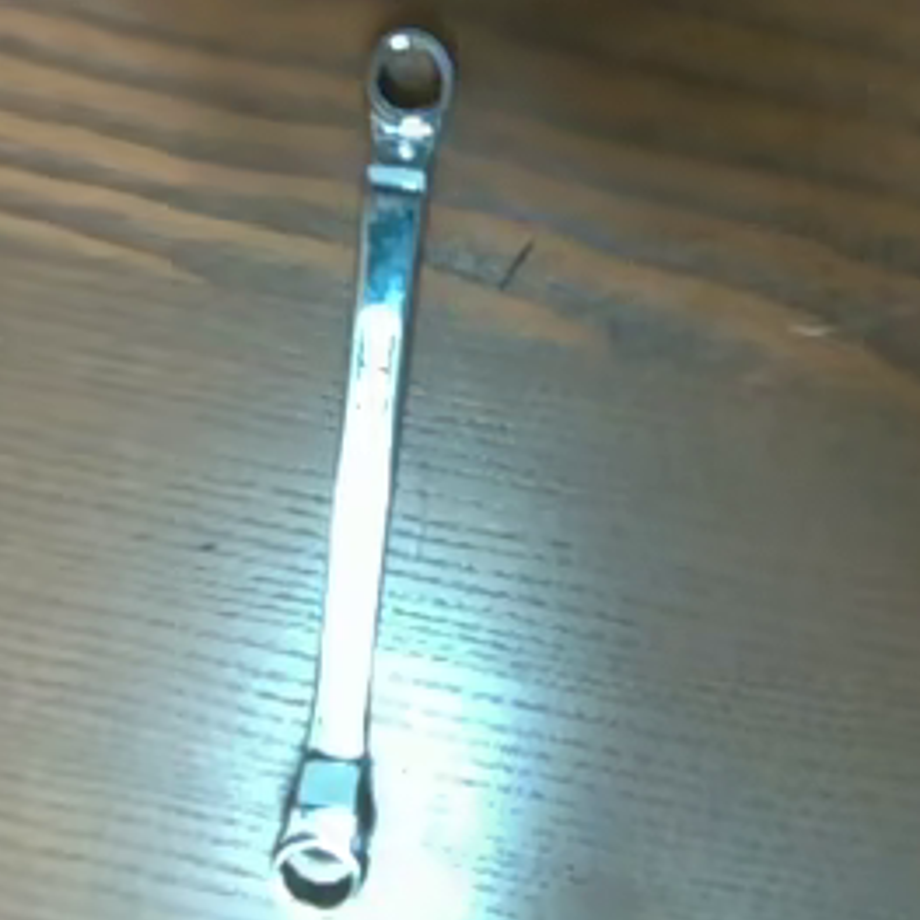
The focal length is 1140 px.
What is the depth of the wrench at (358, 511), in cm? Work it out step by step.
Physical size ≈ 16.9 cm
Edge pixels: (315, 903), (413, 27)
Apparent size = √((413 - 315)² + (903 - 27)²) = 881 px
Depth = focal length × physical size / apparent size = 1140 × 16.9 / 881 = 21.9 cm
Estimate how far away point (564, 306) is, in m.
0.208
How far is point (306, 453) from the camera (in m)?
0.217
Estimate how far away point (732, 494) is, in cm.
21.2
